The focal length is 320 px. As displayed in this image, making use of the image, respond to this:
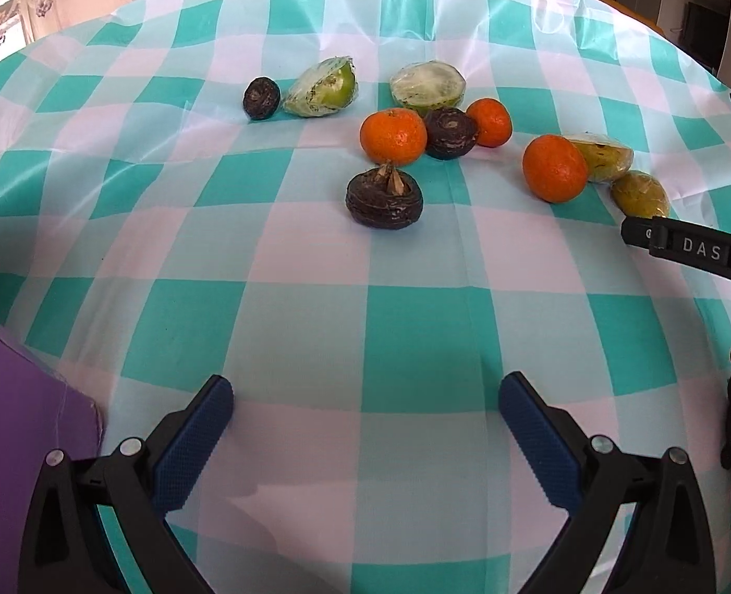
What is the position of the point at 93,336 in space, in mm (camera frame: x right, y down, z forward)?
(-147, 22, 127)

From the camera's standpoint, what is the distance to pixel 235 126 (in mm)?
236

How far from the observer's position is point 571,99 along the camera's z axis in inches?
8.71

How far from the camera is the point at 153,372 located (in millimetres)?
118

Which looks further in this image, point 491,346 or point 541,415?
point 491,346

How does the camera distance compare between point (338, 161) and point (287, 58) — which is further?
point (287, 58)

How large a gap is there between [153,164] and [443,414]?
0.273 metres

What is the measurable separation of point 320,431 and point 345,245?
0.088m

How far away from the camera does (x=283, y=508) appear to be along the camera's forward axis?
91 millimetres

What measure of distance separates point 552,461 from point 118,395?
169 mm

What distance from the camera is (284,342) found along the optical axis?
12.7 cm

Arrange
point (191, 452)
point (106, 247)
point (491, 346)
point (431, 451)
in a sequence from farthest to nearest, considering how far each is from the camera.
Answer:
point (106, 247), point (491, 346), point (431, 451), point (191, 452)

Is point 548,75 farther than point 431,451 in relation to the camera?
Yes

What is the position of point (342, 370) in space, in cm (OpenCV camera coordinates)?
(-0.9, 2.8, 12.0)

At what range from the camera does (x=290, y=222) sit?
166 millimetres

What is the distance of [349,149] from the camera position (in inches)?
8.10

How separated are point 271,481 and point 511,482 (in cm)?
8.6

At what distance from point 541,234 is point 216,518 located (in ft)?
0.675

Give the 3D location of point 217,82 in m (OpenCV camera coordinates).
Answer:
(-0.143, -0.205, 0.234)

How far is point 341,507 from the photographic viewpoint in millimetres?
92

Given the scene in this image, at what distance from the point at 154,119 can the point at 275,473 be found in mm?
270

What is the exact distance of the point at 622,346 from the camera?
12.0 cm

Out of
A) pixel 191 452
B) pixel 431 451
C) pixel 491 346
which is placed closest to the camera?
pixel 191 452
